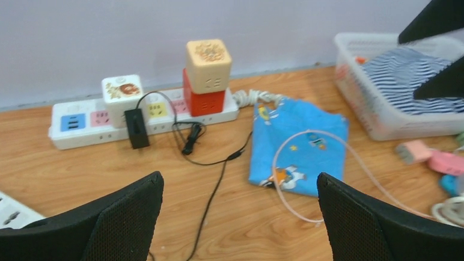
Does the straight-line distance between the gripper's fingertips and the white power strip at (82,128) exceed 90 cm? No
If the robot's other arm moved the black plug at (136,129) into line with this gripper, toward which side of the image would it move it? Right
